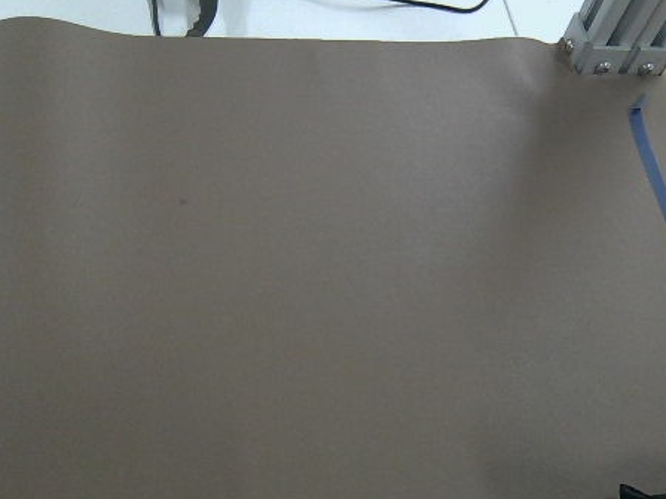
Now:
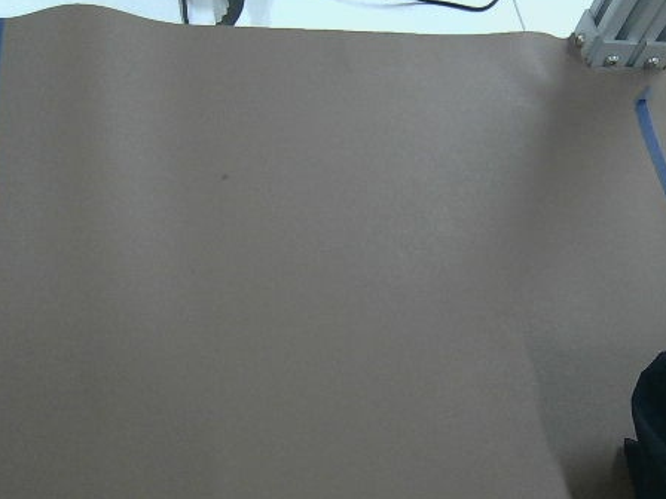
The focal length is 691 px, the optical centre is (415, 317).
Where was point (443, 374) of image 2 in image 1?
[418, 416]
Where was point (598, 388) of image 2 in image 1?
[587, 427]
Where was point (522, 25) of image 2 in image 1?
[513, 27]
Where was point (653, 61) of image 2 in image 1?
[647, 67]
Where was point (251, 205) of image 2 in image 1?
[212, 232]
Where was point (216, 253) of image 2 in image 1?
[171, 285]
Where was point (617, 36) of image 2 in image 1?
[609, 41]
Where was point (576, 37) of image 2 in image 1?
[564, 43]
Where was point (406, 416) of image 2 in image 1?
[376, 463]
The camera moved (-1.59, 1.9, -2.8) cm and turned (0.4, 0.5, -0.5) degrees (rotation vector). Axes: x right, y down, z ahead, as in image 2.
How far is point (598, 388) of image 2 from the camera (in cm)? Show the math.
Match in image 1: (587, 427)
Lens distortion: small
Corrected for the turn = (587, 427) rotated by (-0.4, -0.5, 0.5) degrees = (580, 433)
Parallax in y = 433 - 388 = 45 px
Pixels from centre = 433 - 317 = 116 px
Depth = (focal length × move down - pixels from centre × move ahead) / parallax = (691 × 1.9 - 116 × (-2.8)) / 45 = (1312.9 - (-324.8)) / 45 = 1637.7 / 45 = 36.4 cm
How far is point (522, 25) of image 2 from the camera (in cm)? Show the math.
Match in image 1: (513, 27)
Lens distortion: small
Corrected for the turn = (513, 27) rotated by (-0.4, -0.5, 0.5) degrees = (509, 34)
Parallax in x = 509 - 522 = -13 px
Pixels from centre = 509 - 415 = 94 px
Depth = (focal length × move right - pixels from centre × move ahead) / parallax = (691 × (-1.59) - 94 × (-2.8)) / (-13) = (-1098.69 - (-263.2)) / (-13) = -835.49 / (-13) = 64.3 cm
